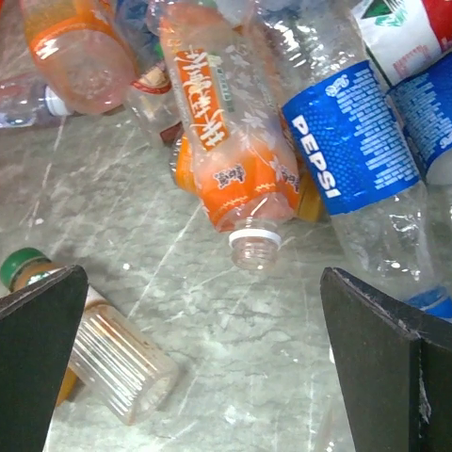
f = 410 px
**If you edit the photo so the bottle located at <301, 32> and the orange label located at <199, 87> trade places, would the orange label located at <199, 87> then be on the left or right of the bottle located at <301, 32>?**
right

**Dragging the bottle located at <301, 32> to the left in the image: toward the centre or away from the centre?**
toward the centre

